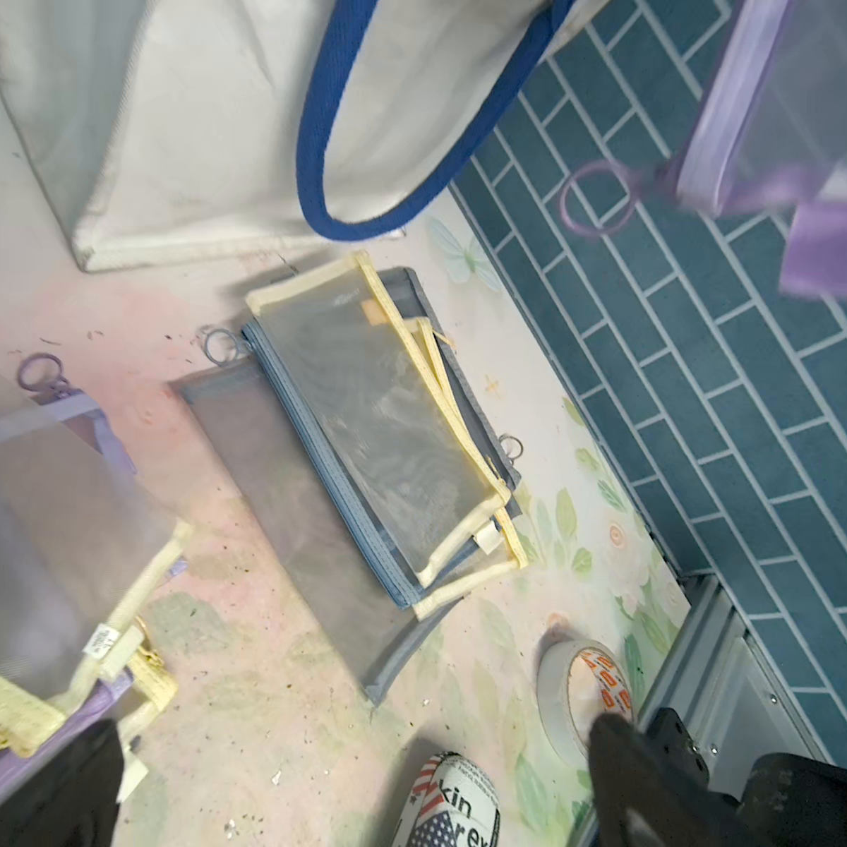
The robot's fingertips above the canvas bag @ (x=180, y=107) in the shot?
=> no
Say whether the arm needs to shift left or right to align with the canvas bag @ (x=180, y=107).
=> left
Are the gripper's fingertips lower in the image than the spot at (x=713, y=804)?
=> no
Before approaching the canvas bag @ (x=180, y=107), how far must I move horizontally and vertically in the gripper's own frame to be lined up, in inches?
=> 3.6 inches to the left, then 5.0 inches up
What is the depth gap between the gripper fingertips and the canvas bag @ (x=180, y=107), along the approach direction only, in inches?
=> 9.2 inches
